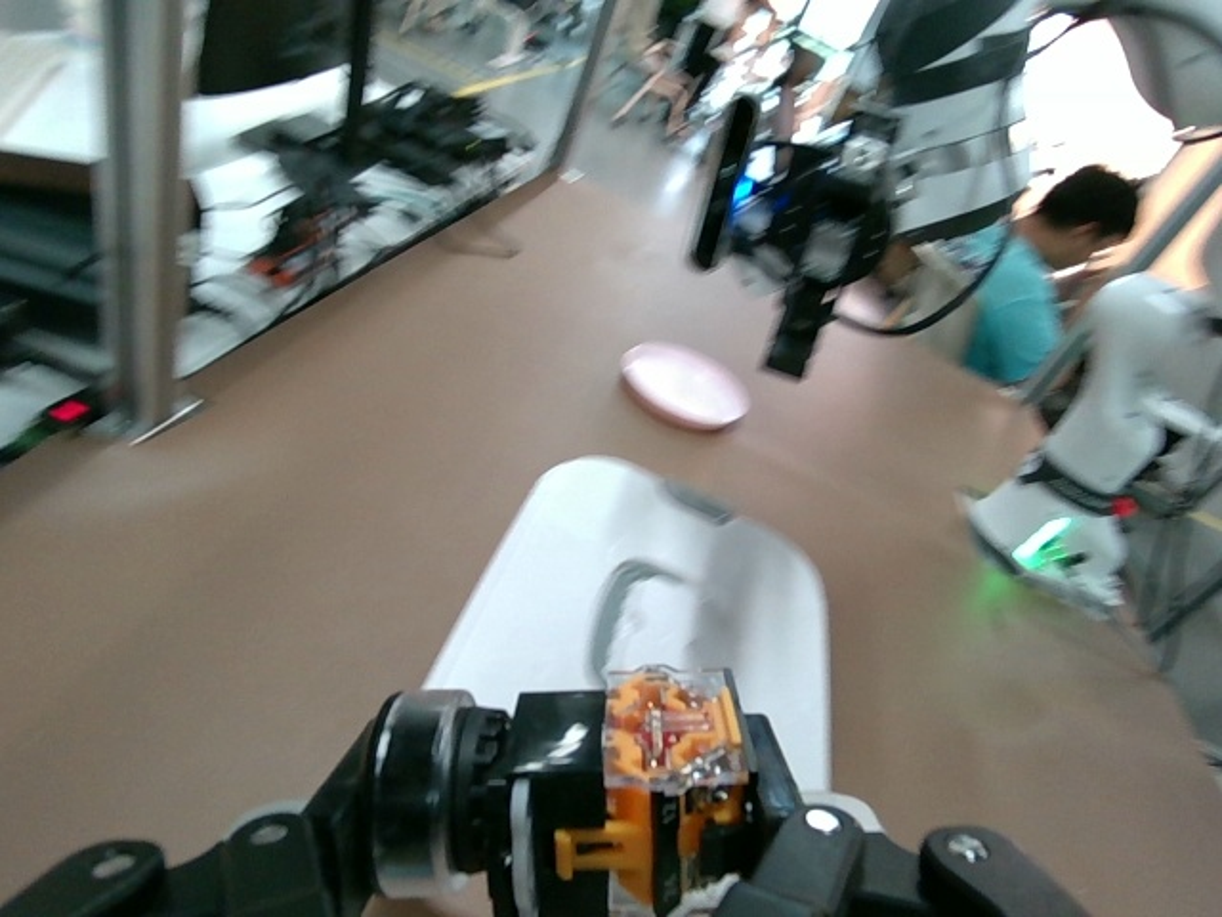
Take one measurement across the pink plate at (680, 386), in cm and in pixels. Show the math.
Real size: about 18.8 cm
Opposite edges: (623, 357), (742, 416)
Size in pixels = sqrt((742 - 623)^2 + (416 - 357)^2) = 133 px
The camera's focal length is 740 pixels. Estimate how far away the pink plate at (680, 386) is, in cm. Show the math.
Distance = focal length * real size / size in pixels = 740 * 18.8 / 133 = 104.6 cm
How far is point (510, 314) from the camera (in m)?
1.06
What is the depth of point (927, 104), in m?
0.45
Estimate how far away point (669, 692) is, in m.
0.14
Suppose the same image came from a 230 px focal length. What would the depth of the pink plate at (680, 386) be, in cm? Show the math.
Distance = focal length * real size / size in pixels = 230 * 18.8 / 133 = 32.5 cm
